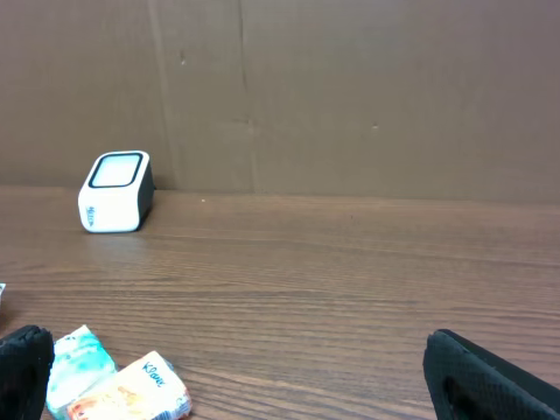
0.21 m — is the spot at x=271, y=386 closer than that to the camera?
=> Nope
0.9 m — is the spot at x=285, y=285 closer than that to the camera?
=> Yep
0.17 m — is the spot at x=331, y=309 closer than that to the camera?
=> Nope
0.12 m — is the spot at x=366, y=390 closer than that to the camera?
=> Nope
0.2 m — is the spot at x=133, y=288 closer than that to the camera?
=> Nope
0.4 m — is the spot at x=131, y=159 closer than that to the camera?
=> Nope
